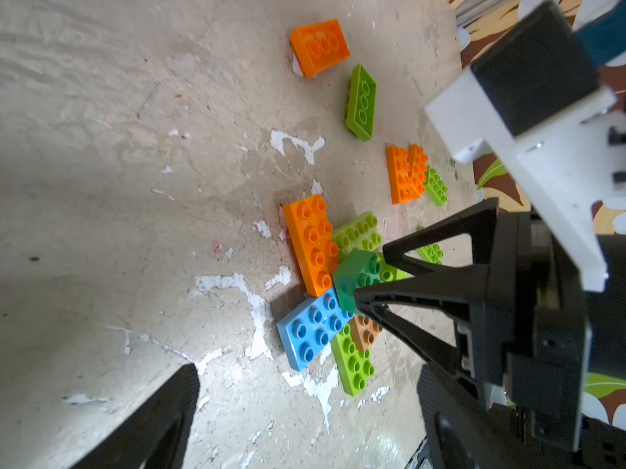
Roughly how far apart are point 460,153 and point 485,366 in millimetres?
85

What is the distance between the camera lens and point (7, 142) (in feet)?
0.322

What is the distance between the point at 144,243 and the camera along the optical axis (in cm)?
12.8

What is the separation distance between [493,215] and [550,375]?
0.280ft

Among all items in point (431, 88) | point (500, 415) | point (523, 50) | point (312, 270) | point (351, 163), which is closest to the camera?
point (523, 50)

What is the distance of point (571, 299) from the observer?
9.1 cm

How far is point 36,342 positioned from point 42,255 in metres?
0.031

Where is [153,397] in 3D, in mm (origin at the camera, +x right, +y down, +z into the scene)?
(-45, 43, 75)

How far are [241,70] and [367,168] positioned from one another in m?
0.151

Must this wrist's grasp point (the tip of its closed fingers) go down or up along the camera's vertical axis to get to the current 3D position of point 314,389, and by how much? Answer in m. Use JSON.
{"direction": "down", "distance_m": 0.061}

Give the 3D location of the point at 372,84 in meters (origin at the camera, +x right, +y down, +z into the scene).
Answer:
(0.062, -0.148, 0.274)

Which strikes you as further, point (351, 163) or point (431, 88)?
point (431, 88)

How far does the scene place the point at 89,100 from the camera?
0.116 metres

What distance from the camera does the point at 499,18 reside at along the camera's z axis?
24.21 inches

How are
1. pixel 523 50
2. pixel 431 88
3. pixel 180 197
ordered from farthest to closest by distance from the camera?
pixel 431 88 → pixel 180 197 → pixel 523 50

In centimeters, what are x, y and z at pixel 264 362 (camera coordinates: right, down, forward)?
(-3.1, 7.7, 17.2)

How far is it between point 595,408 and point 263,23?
849 mm

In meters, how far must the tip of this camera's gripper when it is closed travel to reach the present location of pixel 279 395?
0.100

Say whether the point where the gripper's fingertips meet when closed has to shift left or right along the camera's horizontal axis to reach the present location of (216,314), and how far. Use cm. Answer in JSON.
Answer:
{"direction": "left", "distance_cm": 5.5}

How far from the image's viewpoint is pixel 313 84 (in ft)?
0.742

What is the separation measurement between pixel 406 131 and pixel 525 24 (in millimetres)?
292

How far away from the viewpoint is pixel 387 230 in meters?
0.297

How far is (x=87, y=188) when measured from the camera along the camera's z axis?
11.4 centimetres

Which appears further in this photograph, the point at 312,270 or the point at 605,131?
the point at 312,270

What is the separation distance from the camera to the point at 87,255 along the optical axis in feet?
0.369

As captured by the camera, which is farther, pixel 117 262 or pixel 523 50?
pixel 117 262

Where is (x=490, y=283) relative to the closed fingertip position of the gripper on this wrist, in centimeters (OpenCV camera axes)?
(7.2, -3.1, 1.1)
